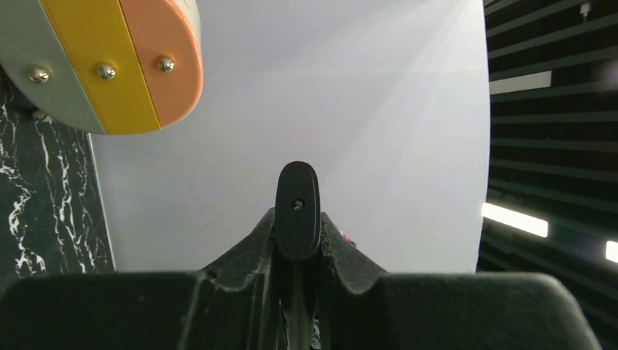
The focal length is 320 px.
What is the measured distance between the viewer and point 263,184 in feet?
2.52

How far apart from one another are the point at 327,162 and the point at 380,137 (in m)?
0.15

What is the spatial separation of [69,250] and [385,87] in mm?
730

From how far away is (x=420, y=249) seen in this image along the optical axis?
33.82 inches

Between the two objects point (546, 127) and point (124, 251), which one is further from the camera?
point (546, 127)

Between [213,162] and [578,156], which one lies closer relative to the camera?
[213,162]

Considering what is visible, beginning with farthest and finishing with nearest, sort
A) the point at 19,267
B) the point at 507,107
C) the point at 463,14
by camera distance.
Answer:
the point at 507,107
the point at 463,14
the point at 19,267

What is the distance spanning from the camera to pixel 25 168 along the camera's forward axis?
432 millimetres

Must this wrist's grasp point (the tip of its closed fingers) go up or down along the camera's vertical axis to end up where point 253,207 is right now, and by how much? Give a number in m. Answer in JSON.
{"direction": "down", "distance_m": 0.054}

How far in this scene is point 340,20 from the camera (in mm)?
744

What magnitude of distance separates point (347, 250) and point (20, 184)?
20.14 inches

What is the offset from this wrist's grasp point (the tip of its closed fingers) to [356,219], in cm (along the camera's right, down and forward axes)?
(13.8, 8.8, 66.4)

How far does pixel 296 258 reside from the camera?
0.289 ft

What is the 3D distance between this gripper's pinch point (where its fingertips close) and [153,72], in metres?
0.38

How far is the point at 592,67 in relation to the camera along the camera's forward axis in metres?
1.77

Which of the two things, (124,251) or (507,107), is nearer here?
(124,251)

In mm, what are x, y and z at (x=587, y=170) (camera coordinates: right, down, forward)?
(1631, -40, 1784)

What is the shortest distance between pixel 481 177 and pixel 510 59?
191.3 centimetres

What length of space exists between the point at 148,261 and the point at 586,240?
87.34 inches

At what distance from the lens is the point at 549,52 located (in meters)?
1.99

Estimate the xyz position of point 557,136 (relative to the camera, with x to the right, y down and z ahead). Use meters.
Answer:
(1.578, -0.257, 1.934)

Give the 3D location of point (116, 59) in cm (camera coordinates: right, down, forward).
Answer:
(-24.3, -15.4, 40.5)

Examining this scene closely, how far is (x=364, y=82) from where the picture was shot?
76.8 centimetres

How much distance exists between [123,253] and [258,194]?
337 mm

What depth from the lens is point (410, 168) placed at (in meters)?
0.81

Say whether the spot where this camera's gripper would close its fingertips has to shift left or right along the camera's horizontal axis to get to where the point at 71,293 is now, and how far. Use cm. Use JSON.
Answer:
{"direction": "left", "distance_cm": 2.2}

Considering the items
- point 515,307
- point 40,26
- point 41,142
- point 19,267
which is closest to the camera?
point 515,307
